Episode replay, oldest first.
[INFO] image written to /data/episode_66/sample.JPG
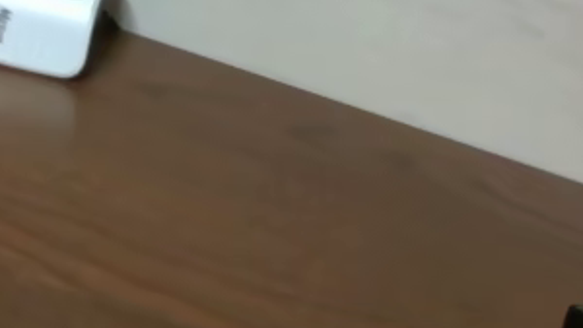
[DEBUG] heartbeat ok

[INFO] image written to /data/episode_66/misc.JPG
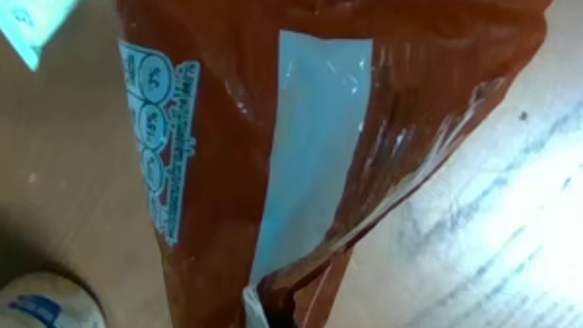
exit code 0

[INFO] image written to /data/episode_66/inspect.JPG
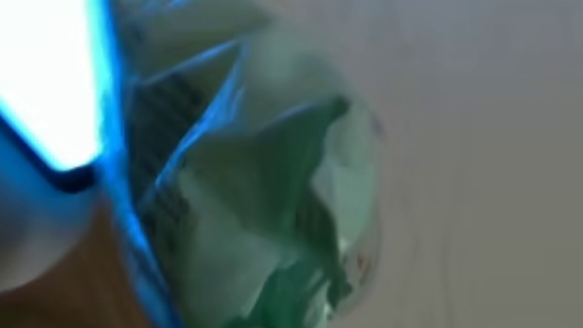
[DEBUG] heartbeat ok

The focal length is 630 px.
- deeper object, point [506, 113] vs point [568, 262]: point [568, 262]
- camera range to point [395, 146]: 12.0 in
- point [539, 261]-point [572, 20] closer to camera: point [572, 20]
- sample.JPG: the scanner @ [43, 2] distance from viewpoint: 18.1 in
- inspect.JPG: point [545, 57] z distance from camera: 10.6 in
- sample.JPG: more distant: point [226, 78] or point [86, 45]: point [226, 78]
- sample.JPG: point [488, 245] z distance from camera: 19.4 in
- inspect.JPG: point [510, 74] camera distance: 10.9 in
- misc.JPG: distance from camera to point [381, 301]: 12.3 in
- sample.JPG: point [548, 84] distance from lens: 23.8 in
